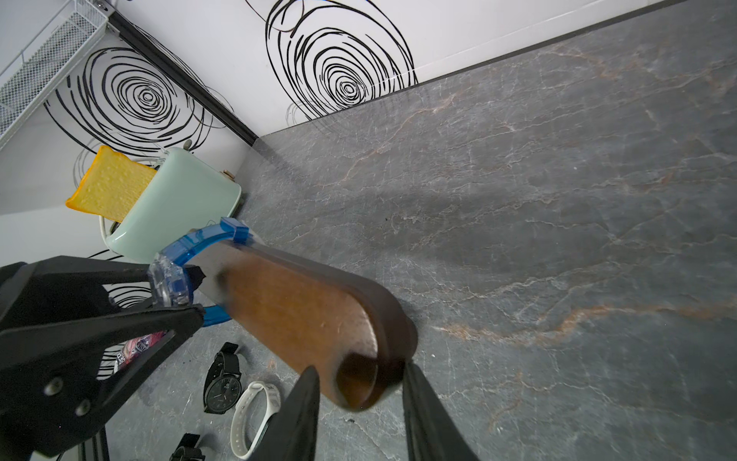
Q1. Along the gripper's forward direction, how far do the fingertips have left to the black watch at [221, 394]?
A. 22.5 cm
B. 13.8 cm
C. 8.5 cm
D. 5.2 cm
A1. B

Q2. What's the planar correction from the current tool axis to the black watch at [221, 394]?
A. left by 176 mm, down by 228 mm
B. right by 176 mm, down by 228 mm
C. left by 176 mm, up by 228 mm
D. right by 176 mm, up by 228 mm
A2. A

